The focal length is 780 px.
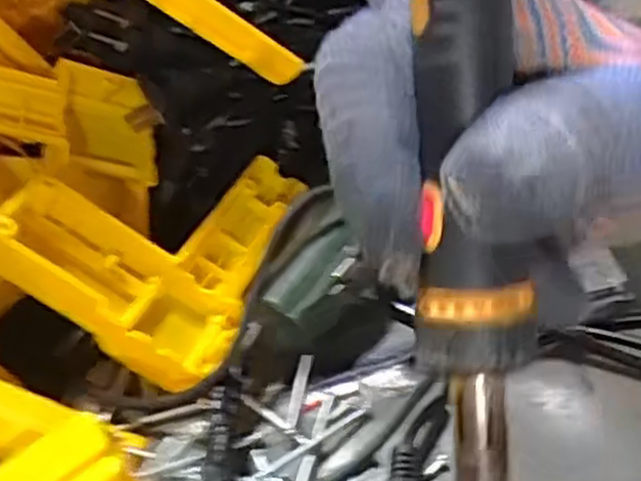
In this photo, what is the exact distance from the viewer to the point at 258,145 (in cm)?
48.4

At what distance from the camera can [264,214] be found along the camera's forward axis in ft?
1.486

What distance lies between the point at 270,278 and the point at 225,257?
7.3 centimetres

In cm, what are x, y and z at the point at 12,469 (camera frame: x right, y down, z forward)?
(-11.1, 8.5, 31.0)

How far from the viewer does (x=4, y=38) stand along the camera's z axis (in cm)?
43.8

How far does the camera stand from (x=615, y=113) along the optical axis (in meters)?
0.138

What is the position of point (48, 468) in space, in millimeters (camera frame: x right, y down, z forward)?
(-96, 83, 301)

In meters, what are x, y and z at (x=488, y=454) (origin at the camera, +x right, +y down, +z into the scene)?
(0.035, 0.044, 0.155)

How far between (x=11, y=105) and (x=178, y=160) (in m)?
0.087

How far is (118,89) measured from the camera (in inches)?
17.77

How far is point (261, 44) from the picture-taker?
420 mm

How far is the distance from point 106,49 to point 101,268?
129 millimetres

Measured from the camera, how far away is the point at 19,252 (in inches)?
14.12

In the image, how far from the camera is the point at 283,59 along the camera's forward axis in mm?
429

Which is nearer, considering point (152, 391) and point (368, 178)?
point (368, 178)

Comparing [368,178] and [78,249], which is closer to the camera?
[368,178]

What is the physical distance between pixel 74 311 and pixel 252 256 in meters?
0.096

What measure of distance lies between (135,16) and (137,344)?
0.177 m

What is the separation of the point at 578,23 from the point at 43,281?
10.74 inches

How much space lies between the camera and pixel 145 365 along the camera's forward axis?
371 millimetres
